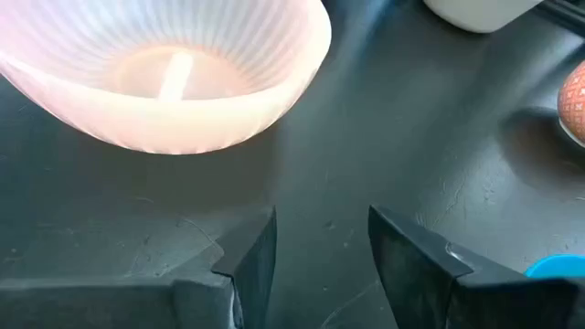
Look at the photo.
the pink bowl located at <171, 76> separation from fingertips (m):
0.155
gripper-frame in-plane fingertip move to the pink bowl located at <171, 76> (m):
0.095 left, 0.045 up
